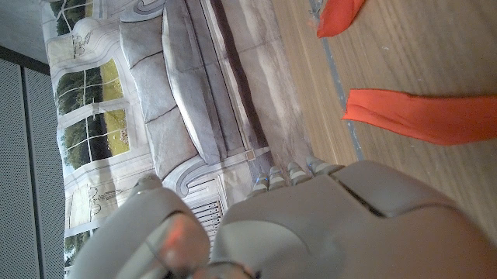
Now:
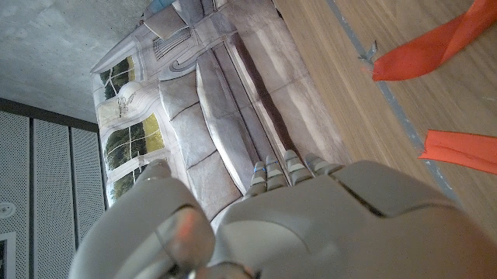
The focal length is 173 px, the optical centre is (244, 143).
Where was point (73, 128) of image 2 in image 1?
[26, 68]
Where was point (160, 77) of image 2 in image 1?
[122, 17]
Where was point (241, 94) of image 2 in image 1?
[209, 49]
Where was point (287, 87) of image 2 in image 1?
[257, 49]
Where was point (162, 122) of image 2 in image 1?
[122, 69]
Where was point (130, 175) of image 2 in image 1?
[83, 122]
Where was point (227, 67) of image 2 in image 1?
[197, 17]
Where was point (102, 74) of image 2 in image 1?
[53, 3]
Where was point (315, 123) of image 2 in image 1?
[279, 90]
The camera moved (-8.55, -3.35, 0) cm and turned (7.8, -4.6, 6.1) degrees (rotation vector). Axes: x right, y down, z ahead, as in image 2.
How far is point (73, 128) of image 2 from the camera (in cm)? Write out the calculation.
Same point in image 1: (26, 68)
Lens distortion: small, but non-square pixels can throw off triangulation
Depth ≈ 125.6 cm
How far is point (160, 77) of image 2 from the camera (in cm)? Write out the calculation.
Same point in image 1: (122, 17)
Lens distortion: small, but non-square pixels can throw off triangulation
Depth ≈ 74.3 cm
